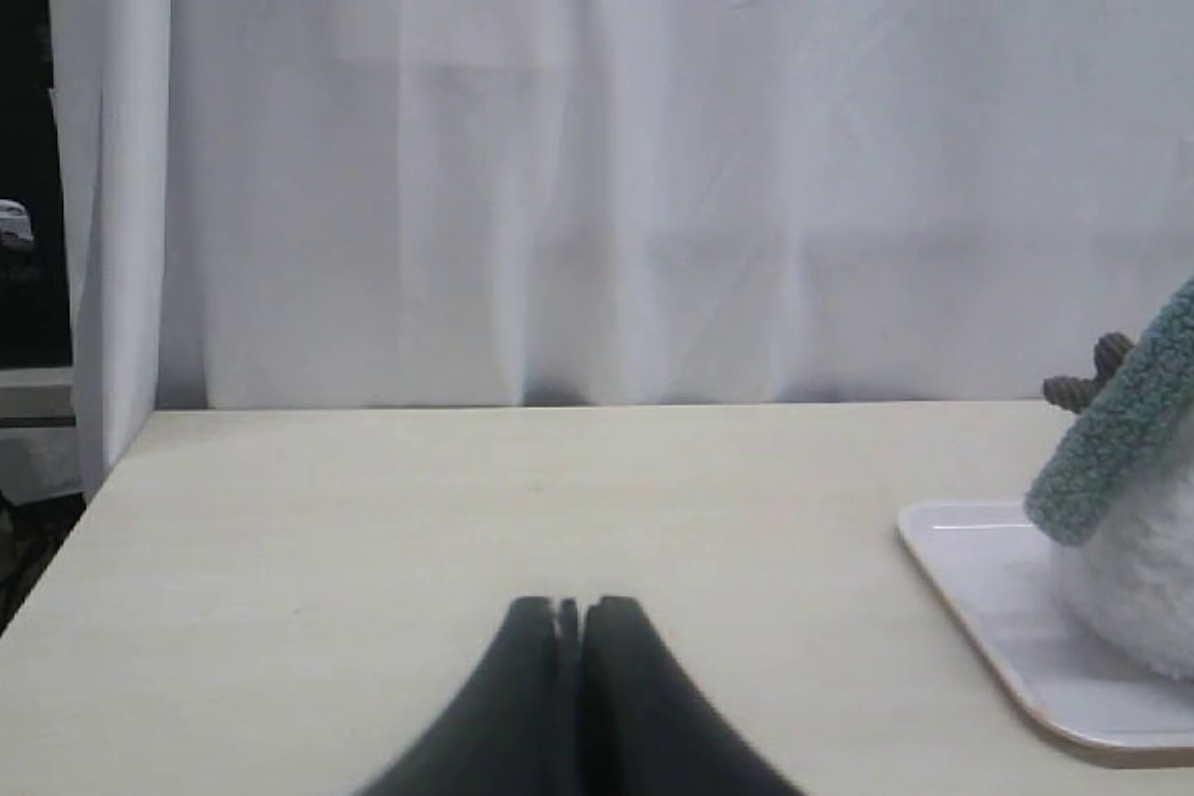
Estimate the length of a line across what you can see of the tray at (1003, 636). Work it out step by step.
Real size ≈ 19.6 cm
Edges: (907, 506), (1190, 760)
Size in pixels = √((1190 − 907)² + (760 − 506)²) = 380 px
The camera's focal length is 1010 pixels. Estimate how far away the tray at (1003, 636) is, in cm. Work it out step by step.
Distance = focal length × real size ÷ size in pixels = 1010 × 19.6 ÷ 380 = 52.1 cm
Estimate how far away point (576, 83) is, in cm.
62.0
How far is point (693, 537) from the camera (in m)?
0.564
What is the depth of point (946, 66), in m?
0.650
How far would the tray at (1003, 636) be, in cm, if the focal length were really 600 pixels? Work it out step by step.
Distance = focal length × real size ÷ size in pixels = 600 × 19.6 ÷ 380 = 30.9 cm
